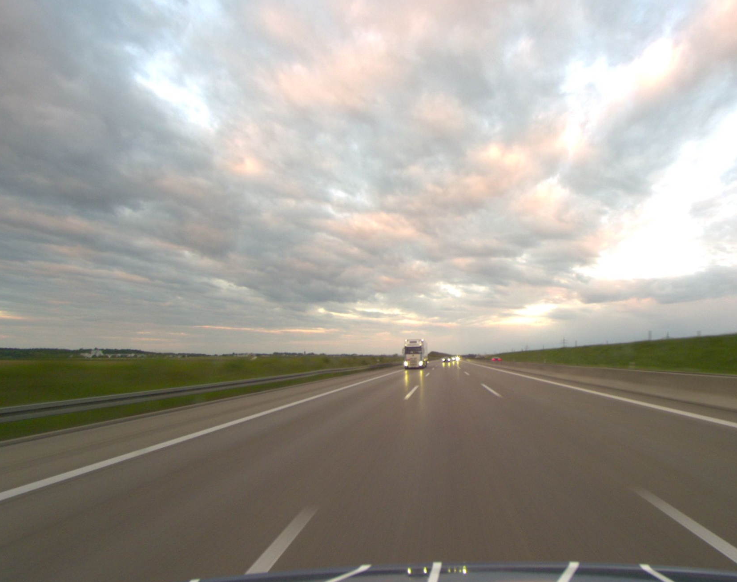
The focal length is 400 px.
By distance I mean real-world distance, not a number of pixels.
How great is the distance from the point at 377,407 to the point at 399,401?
6.26ft

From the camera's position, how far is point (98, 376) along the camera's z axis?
16.0m

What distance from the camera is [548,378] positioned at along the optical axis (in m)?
24.1

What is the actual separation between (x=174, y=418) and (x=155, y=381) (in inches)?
227

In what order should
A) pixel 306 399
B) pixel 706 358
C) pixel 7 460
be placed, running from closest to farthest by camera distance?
pixel 7 460
pixel 306 399
pixel 706 358

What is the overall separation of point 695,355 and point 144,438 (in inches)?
2135

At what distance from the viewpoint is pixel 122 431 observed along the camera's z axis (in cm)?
1096

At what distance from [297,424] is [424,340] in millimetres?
45864

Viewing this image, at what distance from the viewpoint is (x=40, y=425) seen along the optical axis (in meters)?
10.4

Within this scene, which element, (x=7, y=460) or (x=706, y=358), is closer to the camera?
(x=7, y=460)

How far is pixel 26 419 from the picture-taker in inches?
373

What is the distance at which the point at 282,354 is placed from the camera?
1290 inches

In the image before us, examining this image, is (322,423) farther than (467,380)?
No

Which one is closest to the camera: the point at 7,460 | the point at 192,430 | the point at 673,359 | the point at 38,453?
the point at 7,460

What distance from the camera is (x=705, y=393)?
29.9 feet

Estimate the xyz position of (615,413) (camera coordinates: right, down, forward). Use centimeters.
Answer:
(663, 320, 954)

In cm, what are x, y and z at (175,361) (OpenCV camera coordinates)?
(-880, 346, 2052)

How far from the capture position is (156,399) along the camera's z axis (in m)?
13.1

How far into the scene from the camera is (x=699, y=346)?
43468 mm

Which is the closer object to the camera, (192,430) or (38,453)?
(38,453)

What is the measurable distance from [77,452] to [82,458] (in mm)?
723

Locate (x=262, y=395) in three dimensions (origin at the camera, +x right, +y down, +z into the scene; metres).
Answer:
(-4.88, 5.03, 19.83)

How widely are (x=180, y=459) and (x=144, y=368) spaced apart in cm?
1281
